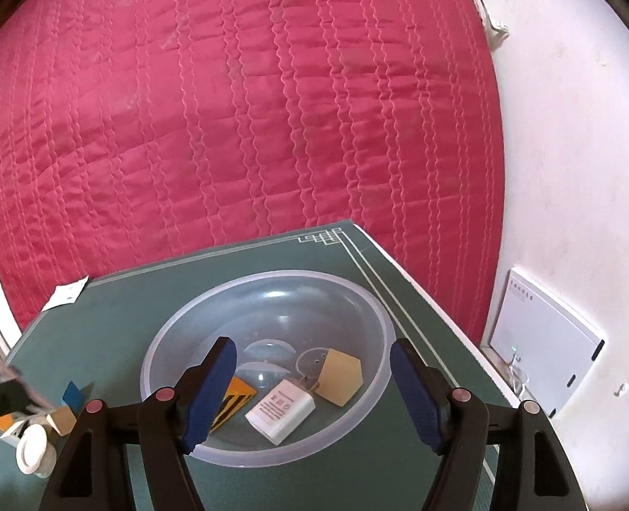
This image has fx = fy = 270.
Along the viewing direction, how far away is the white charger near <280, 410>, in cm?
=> 15.6 cm
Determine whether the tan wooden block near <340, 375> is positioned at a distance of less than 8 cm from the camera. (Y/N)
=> N
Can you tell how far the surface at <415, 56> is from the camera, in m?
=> 0.431 m
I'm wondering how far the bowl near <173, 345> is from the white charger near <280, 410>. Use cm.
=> 13.8 cm
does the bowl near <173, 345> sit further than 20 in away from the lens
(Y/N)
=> N
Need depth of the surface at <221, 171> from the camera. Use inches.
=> 18.9 in
